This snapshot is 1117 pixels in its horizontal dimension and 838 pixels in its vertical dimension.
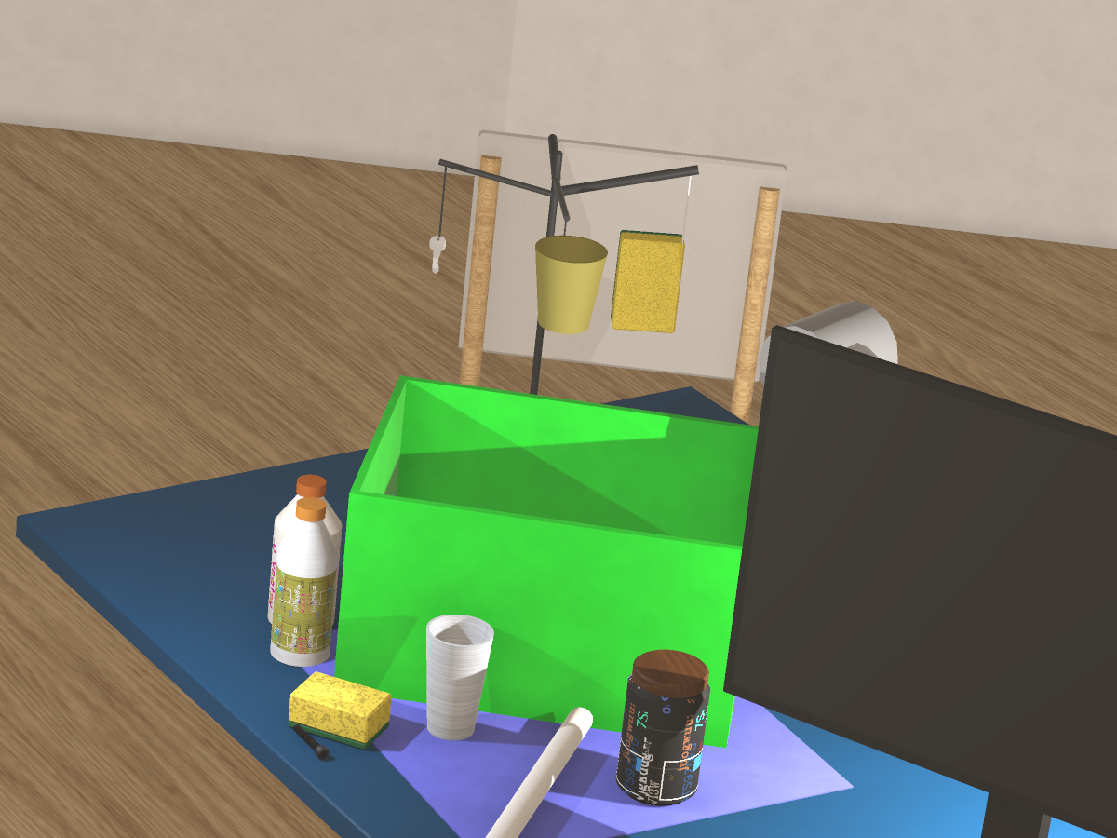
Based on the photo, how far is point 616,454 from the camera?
3694mm

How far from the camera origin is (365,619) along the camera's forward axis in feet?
11.41

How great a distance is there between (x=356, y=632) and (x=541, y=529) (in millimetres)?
224

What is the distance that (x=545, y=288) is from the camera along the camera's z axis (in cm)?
374.7

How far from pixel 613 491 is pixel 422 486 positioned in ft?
0.68

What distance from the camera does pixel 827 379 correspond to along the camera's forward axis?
3153mm

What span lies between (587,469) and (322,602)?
0.35 metres

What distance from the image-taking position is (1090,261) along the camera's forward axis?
691.1 cm

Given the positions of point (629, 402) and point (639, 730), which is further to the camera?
point (629, 402)

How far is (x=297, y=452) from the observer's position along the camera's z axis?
5740mm

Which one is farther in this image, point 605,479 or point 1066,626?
point 605,479

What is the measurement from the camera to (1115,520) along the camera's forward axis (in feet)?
9.97

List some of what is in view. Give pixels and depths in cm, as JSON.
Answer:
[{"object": "bottle", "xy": [304, 588], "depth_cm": 351.5}, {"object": "sponge", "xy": [340, 709], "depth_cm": 340.6}]

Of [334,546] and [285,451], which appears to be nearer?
[334,546]

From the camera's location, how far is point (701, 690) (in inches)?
131.13

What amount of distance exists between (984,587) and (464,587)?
0.57m

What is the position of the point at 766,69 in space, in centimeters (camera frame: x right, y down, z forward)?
(41.0, -68.9, 687.8)

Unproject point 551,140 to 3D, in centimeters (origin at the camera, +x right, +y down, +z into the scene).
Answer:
(-0.8, -32.2, 402.4)
